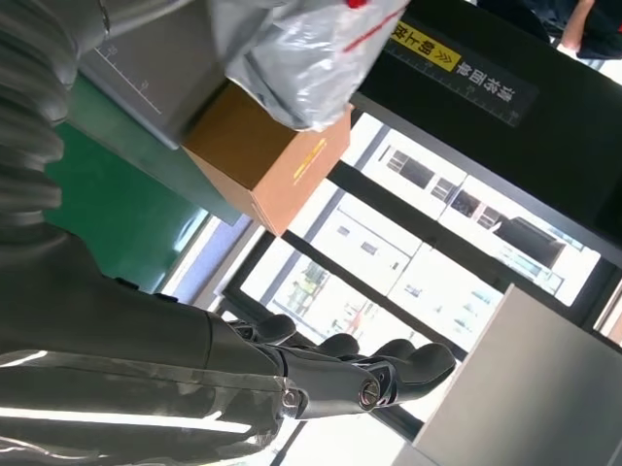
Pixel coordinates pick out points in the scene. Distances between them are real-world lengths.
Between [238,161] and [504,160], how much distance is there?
30.7 cm

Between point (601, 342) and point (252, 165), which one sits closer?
point (252, 165)

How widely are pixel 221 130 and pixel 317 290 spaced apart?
252.8cm

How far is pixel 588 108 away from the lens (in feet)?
1.288

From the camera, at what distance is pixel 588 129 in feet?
1.277

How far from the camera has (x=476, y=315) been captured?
275.2cm

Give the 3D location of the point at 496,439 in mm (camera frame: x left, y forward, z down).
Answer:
(-1162, 2510, 1296)

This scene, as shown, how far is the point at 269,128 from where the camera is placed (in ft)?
1.723

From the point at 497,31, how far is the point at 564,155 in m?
0.150

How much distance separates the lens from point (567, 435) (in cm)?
244.4

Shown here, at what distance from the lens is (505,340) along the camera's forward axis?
8.567ft

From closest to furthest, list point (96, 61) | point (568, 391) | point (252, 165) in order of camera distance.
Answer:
point (96, 61)
point (252, 165)
point (568, 391)

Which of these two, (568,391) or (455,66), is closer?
(455,66)

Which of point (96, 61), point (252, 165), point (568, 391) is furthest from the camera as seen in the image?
point (568, 391)

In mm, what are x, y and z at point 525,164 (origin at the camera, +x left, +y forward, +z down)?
(-210, 394, -67)

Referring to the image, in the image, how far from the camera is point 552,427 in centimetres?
246.5

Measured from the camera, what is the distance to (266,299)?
9.992ft

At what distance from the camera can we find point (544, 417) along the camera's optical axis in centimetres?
248.2

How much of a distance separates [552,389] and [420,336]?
876mm

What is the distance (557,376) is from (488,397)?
45.4 centimetres

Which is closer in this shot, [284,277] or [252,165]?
[252,165]

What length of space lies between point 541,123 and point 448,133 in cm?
9.2

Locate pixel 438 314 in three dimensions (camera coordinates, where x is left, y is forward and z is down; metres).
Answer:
(-0.877, 2.798, 0.555)
